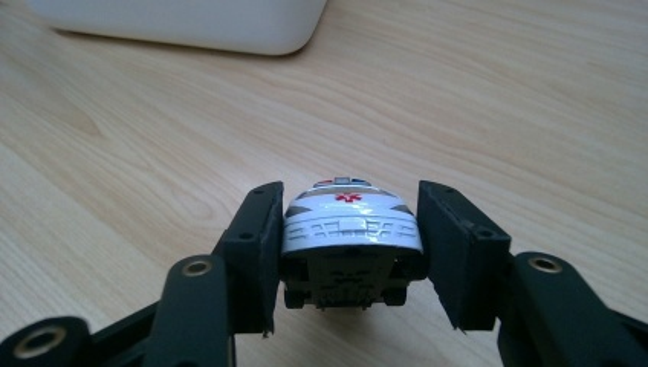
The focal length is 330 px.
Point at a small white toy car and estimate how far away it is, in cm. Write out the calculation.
Position in the image: (352, 248)
Endpoints: (283, 244), (419, 239)
Span in the image = √((419 - 283)² + (244 - 239)²) = 136 px
Physical span ≈ 3.6 cm
Depth = focal length × physical span / span in the image = 330 × 3.6 / 136 = 8.7 cm
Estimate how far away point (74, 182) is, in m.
0.189
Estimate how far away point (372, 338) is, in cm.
14.1
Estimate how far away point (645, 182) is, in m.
0.199
